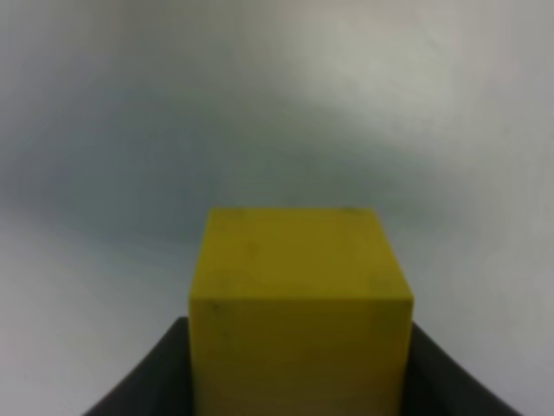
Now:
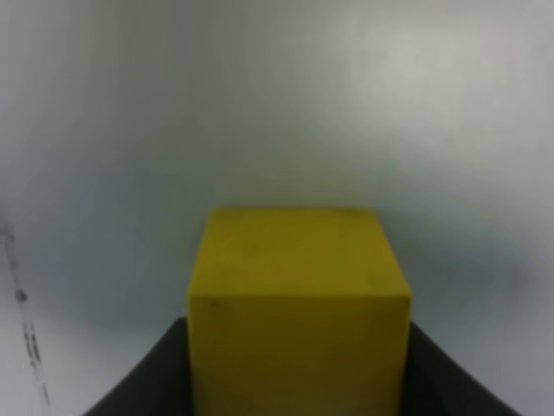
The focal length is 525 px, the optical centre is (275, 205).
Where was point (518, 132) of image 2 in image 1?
[411, 22]
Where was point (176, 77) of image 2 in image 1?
out of view
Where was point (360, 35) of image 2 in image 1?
out of view
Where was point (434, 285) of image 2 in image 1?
[332, 153]
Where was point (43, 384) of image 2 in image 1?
out of view
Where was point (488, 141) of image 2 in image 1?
[387, 27]
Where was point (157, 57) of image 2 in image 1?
out of view
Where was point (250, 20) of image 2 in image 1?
out of view
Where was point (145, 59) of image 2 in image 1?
out of view
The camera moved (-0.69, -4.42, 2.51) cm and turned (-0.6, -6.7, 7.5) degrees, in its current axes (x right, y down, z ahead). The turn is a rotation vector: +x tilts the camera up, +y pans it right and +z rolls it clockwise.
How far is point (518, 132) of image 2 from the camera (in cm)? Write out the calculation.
Match in image 1: (411, 22)
Lens distortion: small
With the camera's turn undone = (411, 22) rotated by (0.6, 6.7, -7.5) degrees = (452, -12)
Parallax in y = -12 − 132 = -144 px
Pixels from centre = -12 − 205 = -217 px
Depth = (focal length × move down − pixels from centre × move ahead) ÷ parallax = (525 × (-4.42) − (-217) × 2.51) ÷ (-144) = (-2320.5 − (-544.67)) ÷ (-144) = -1775.83 ÷ (-144) = 12.3 cm
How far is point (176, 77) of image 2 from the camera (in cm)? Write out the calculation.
Match in image 1: out of view, so can't triangulate
Depth by eye ≈ 12.6 cm
